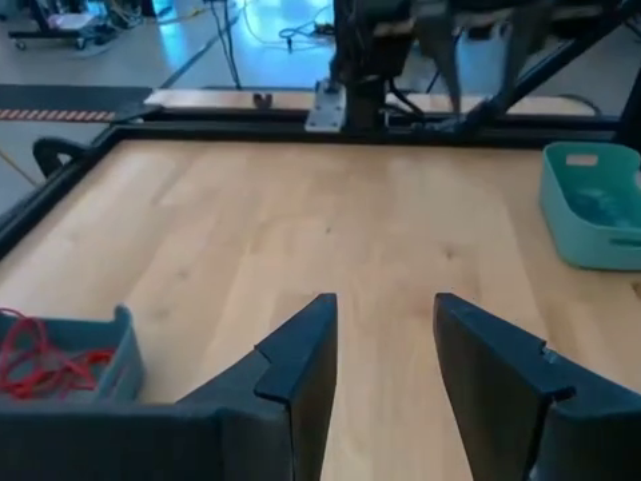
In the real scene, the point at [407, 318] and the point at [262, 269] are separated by 0.15 metres, point to point.
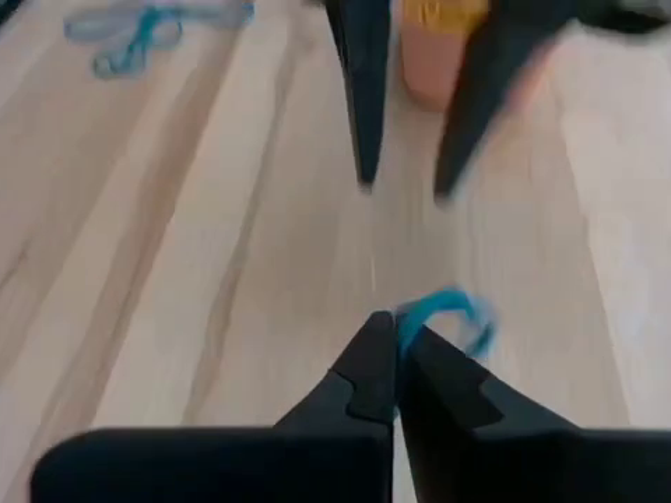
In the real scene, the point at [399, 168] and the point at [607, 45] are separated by 0.22 metres, point to point.
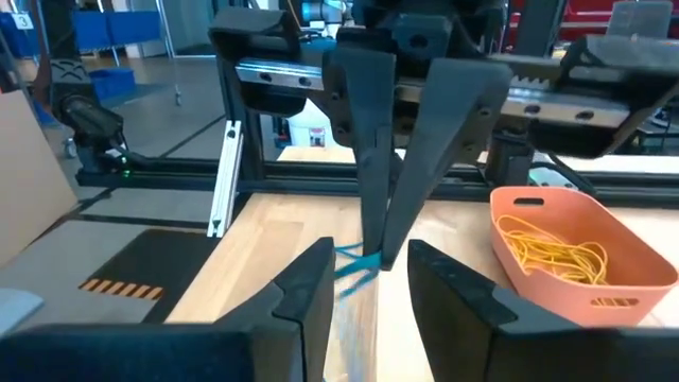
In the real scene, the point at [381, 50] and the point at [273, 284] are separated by 0.11 metres, point to point.
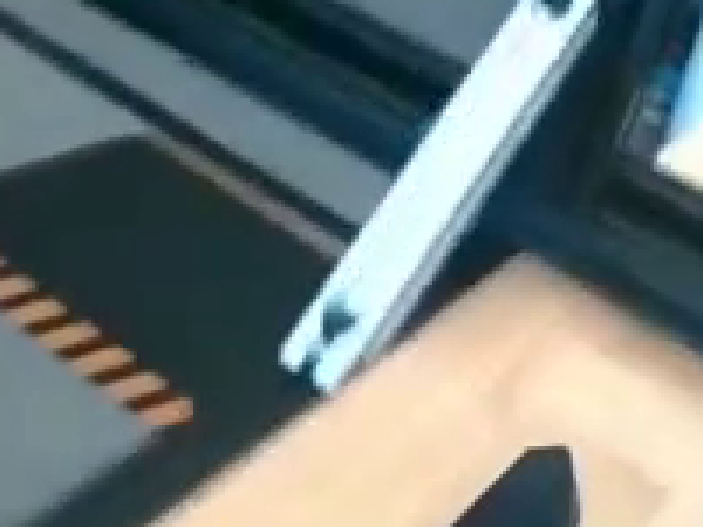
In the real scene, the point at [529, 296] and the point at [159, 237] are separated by 1.35 metres, point to point.
